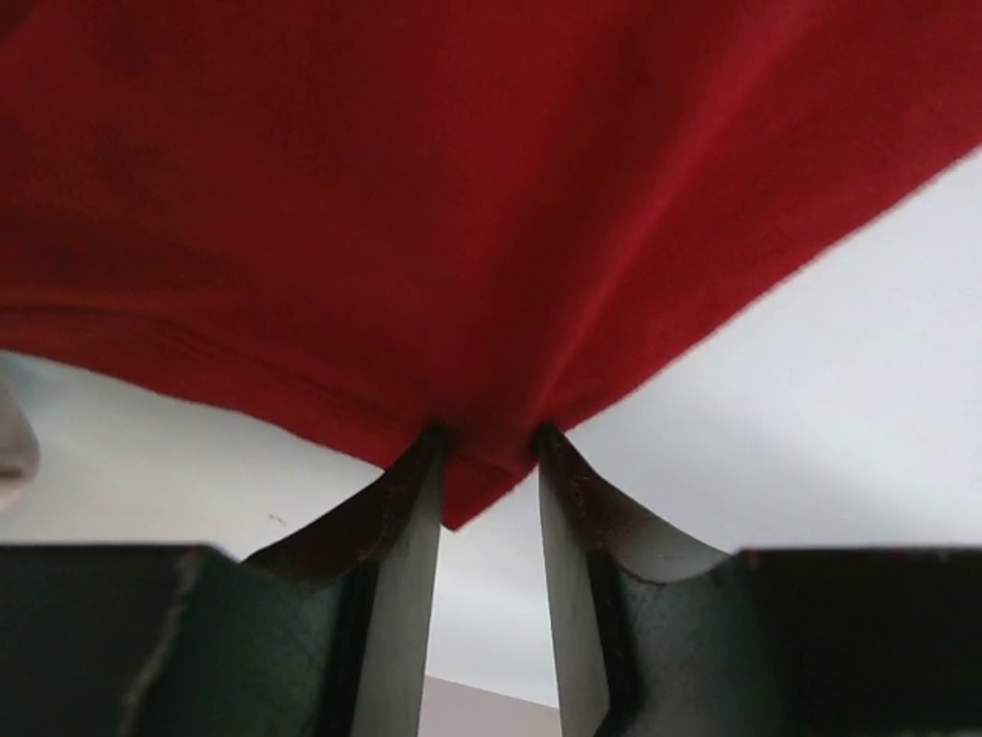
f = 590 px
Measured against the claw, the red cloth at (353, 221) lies left.
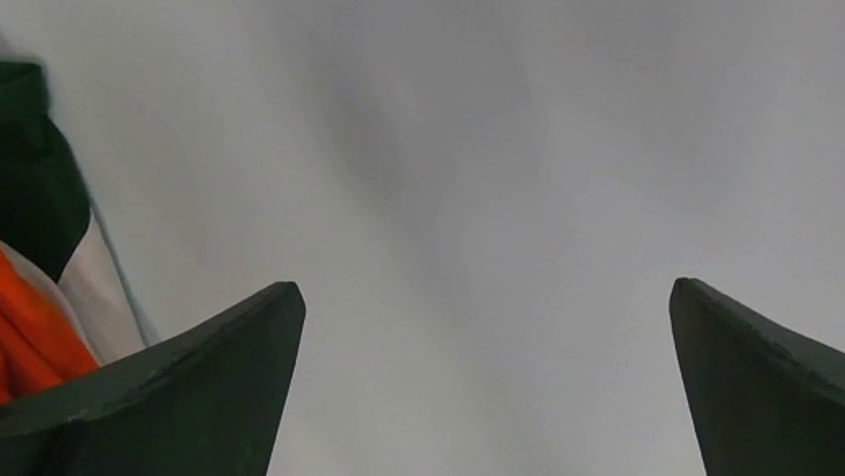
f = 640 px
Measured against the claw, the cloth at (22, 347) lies left.
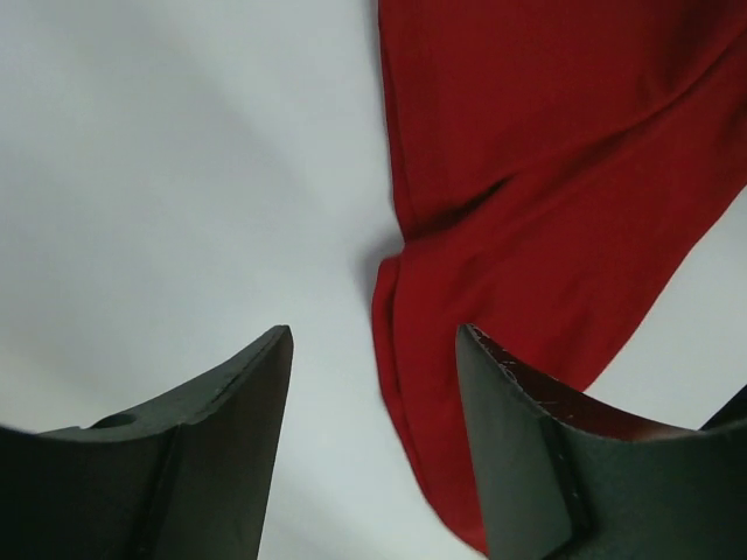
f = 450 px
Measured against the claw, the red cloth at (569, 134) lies right.
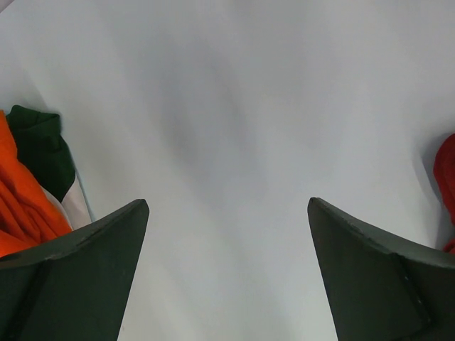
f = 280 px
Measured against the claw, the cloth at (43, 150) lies left.
